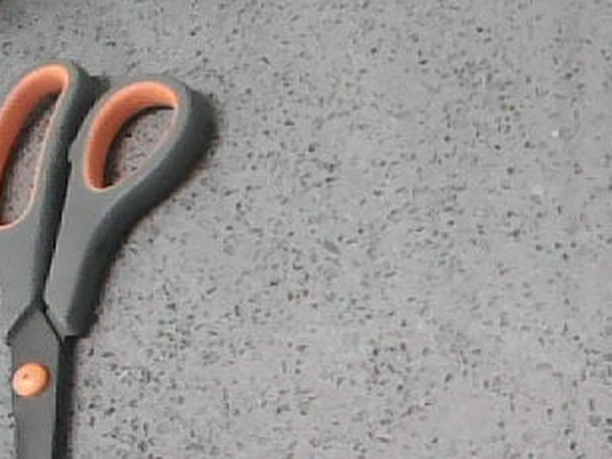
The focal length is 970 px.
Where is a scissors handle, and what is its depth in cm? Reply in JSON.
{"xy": [102, 210], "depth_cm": 30.3}
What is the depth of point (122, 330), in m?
0.29
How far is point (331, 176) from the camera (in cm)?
30.4
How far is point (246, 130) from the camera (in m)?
0.32
